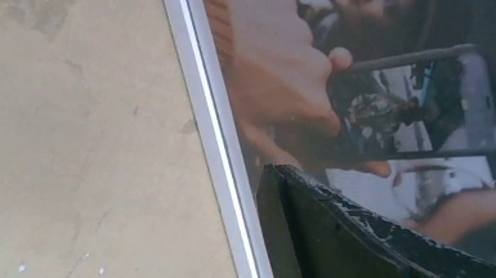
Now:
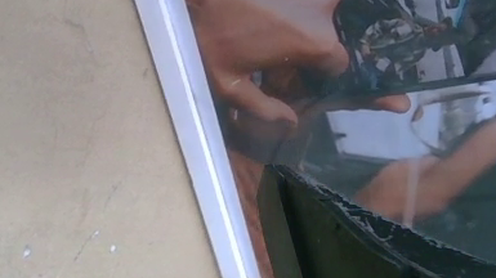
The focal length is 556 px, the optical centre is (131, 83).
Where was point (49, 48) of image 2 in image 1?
[51, 83]
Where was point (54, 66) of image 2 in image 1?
[54, 99]
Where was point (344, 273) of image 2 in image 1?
on the gripper
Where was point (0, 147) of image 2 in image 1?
[3, 168]
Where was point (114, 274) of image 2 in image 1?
out of view
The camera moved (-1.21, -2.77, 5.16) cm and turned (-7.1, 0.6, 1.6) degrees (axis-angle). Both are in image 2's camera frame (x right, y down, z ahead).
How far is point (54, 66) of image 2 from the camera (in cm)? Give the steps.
Same point in image 1: (54, 99)
Lens distortion: small
Without the rotation = (54, 99) rotated by (7.1, -0.6, -1.6) degrees = (47, 32)
Parallax in y = 32 − 66 = -34 px
Pixels from centre = 32 − 83 = -51 px
Depth = (focal length × move down − pixels from centre × move ahead) / parallax = (556 × (-2.77) − (-51) × 5.16) / (-34) = (-1540.12 − (-263.16)) / (-34) = -1276.96 / (-34) = 37.6 cm
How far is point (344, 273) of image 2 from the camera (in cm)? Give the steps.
Same point in image 1: it moves with the camera, so can't triangulate
Estimated depth ≈ 9.8 cm
